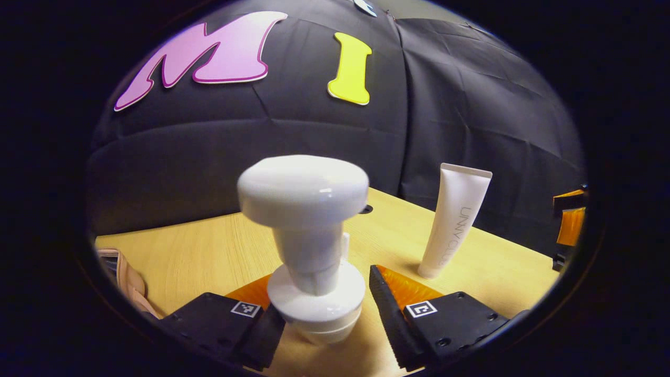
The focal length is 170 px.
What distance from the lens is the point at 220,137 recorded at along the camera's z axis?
10.35 inches

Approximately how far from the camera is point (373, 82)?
429 millimetres

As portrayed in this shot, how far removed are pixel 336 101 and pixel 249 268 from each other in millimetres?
451

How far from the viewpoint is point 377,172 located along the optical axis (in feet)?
1.928

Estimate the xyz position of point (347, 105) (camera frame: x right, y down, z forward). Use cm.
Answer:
(3.3, -25.3, 41.0)

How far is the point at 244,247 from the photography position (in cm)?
26.2

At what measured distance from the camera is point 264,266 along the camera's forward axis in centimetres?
22.9

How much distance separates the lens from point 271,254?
261 millimetres

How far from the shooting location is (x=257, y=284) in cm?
9.3

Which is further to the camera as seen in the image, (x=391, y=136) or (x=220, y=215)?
(x=391, y=136)

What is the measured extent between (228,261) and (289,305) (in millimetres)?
225

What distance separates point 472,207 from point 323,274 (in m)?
0.166

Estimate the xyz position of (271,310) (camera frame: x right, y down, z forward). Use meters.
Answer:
(-0.035, 0.075, 0.065)

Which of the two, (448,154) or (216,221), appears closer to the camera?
(216,221)

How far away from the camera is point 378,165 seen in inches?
22.68

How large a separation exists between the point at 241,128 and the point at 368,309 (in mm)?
394
